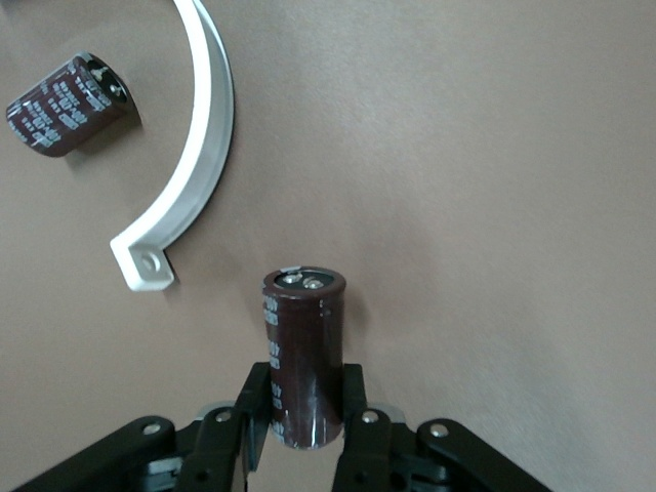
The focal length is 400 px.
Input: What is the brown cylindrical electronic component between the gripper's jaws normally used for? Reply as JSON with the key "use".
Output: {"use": "storing electrical charge"}
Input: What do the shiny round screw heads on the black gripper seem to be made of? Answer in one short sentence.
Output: They seem to be made of metal.
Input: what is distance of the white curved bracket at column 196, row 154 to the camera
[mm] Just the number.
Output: 169
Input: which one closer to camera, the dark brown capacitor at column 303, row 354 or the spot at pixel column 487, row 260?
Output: dark brown capacitor at column 303, row 354
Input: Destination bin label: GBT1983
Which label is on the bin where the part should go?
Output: Bin label GBT1983
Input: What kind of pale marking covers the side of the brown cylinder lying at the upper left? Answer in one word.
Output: Text
